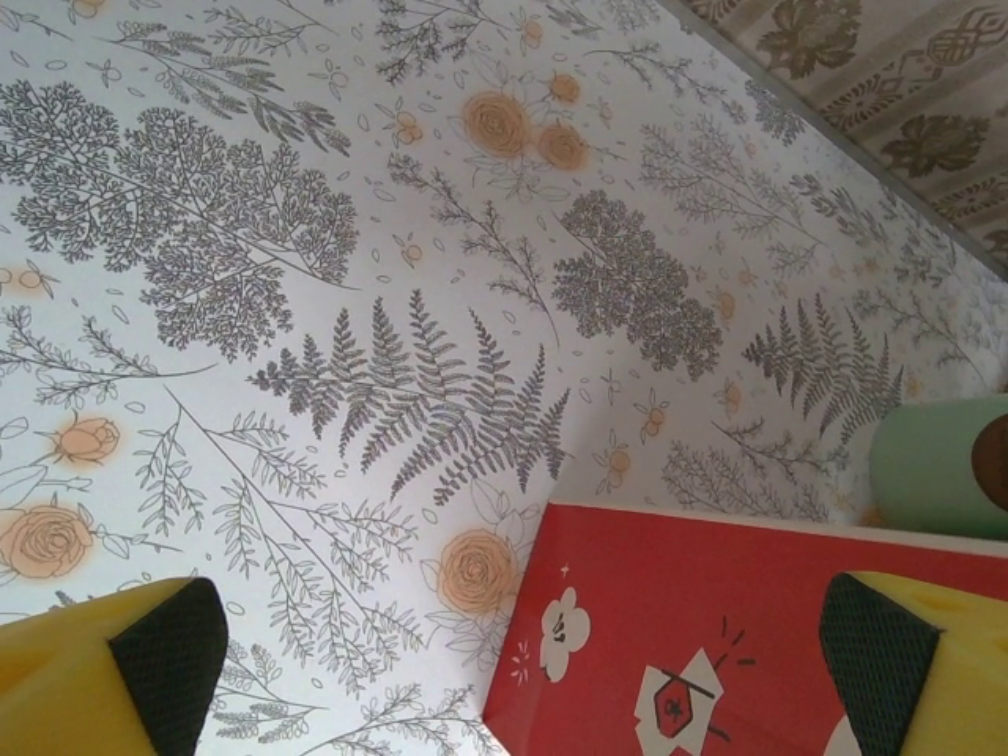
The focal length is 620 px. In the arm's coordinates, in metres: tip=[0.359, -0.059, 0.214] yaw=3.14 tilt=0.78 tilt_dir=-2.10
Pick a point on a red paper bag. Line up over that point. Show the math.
Red paper bag: at (663, 638)
Spot straight below the gripper: (321, 541)
Gap right in the image ≈ 0.093 m
Gap up in the image ≈ -0.030 m
Image right, in the arm's axes = (cos(yaw), sin(yaw)) = (cos(3.14), sin(3.14)) = (-1.000, 0.002)
Image up, in the arm's axes = (-sin(yaw), cos(yaw)) = (-0.002, -1.000)
Move = gap right * image right + gap up * image up = 0.093 * (-1.000, 0.002) + (-0.030) * (-0.002, -1.000) = (-0.093, 0.030) m
Goal = tip + move = (0.359, -0.059) + (-0.093, 0.030) = (0.266, -0.029) m
Length of the move = sqrt((-0.093)^2 + 0.030^2) = 0.098 m
Already lined up (within 0.02 m)? 0.098 >= 0.02, so no
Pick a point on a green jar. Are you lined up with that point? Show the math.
Green jar: at (939, 455)
Spot straight below the gripper: (321, 541)
Gap right in the image ≈ 0.366 m
Gap up in the image ≈ 0.039 m
Image right, in the arm's axes = (cos(yaw), sin(yaw)) = (cos(3.14), sin(3.14)) = (-1.000, 0.002)
Image up, in the arm's axes = (-sin(yaw), cos(yaw)) = (-0.002, -1.000)
Move = gap right * image right + gap up * image up = 0.366 * (-1.000, 0.002) + 0.039 * (-0.002, -1.000) = (-0.366, -0.038) m
Goal = tip + move = (0.359, -0.059) + (-0.366, -0.038) = (-0.007, -0.097) m
Length of the move = sqrt((-0.366)^2 + (-0.038)^2) = 0.368 m
Lined up (within 0.02 m)? 0.368 >= 0.02, so no
